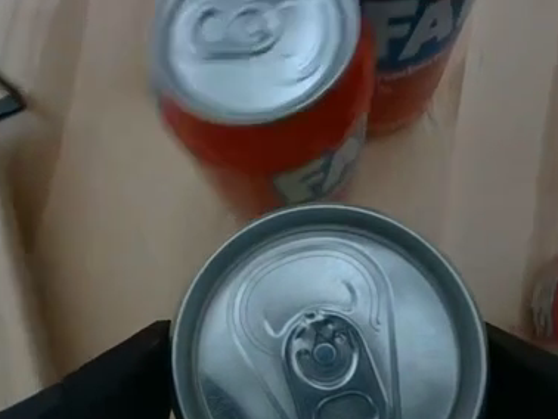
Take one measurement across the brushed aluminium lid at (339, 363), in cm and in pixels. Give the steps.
Real size ≈ 5.8 cm
Opposite edges: (173, 363), (486, 363)
Size in the image = 486 - 173 = 313 px
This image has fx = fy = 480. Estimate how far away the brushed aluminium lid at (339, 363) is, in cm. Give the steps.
Distance = focal length · real size / size in the image = 480 · 5.8 / 313 = 8.9 cm
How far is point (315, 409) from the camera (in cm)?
8.7
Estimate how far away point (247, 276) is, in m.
0.09
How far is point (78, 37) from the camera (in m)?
0.27
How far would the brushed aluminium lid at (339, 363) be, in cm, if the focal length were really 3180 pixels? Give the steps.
Distance = focal length · real size / size in the image = 3180 · 5.8 / 313 = 58.9 cm
